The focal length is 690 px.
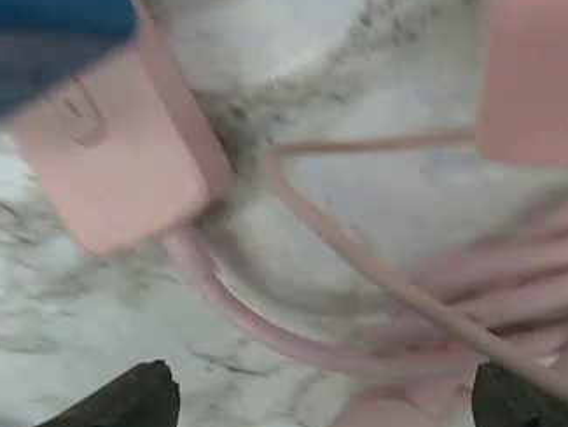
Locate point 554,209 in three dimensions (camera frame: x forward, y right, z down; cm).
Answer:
(19.3, 7.8, -0.1)

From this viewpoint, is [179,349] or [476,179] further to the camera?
[179,349]

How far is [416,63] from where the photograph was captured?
7.64 inches

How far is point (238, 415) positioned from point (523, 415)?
0.453 feet

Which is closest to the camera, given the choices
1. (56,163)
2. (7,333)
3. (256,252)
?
(56,163)

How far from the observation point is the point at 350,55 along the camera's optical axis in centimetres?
19.8

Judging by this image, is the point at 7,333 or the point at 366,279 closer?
the point at 366,279

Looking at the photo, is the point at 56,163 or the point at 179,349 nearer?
the point at 56,163

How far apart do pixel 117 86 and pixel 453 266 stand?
103 millimetres

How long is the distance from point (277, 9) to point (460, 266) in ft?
0.292

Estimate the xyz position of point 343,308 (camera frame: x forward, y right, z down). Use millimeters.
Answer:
(211, 19, 30)

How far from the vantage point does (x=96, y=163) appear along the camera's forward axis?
18.9cm

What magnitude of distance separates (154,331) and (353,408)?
75 mm

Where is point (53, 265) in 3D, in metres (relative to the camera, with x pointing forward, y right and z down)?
(0.230, -0.074, 0.017)

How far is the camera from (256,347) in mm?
220

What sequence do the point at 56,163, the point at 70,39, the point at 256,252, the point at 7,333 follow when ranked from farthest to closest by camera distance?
1. the point at 7,333
2. the point at 256,252
3. the point at 56,163
4. the point at 70,39

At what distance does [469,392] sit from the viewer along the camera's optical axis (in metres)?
0.189

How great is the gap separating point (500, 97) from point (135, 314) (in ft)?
0.459

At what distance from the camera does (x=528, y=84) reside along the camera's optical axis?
0.133 metres

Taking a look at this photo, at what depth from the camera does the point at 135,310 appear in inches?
8.93

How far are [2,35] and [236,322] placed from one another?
0.105m

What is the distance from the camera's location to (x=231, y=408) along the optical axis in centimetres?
22.6

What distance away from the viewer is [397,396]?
0.183 meters
